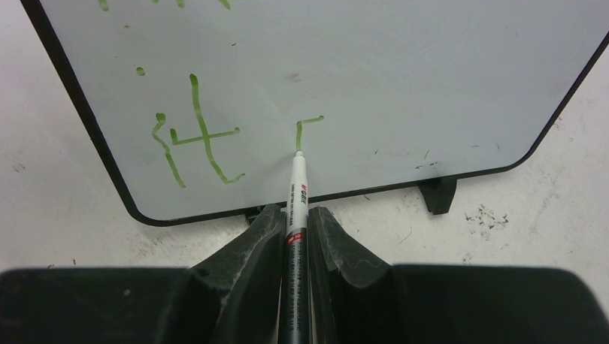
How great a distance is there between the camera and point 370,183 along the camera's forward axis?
234 mm

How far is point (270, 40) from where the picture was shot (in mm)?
145

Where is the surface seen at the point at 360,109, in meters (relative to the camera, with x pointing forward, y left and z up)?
(0.184, -0.032, 0.035)

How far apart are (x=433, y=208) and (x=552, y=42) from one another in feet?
0.428

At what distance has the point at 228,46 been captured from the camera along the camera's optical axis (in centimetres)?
14.3

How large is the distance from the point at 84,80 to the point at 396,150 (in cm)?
17.6

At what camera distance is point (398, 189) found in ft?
0.876

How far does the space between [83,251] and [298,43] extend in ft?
0.658

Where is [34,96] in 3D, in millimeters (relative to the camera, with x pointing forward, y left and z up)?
(265, 222, 62)

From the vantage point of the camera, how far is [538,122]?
0.229 m

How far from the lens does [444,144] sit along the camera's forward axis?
0.223 meters

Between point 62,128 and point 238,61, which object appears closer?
point 238,61

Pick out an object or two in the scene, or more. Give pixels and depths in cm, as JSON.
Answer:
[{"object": "green marker", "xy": [296, 199], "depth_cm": 15.7}, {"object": "fresh short hooked stroke", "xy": [299, 135], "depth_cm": 19.1}, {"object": "whiteboard", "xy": [407, 60], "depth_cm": 16.6}]

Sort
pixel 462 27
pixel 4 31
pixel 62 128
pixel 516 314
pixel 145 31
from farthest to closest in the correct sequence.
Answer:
pixel 4 31 > pixel 62 128 > pixel 462 27 > pixel 145 31 > pixel 516 314

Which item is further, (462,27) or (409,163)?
(409,163)

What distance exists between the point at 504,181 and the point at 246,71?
9.60 inches

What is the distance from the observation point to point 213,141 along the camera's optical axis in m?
0.181

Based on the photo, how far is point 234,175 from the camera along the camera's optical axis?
20.4 centimetres
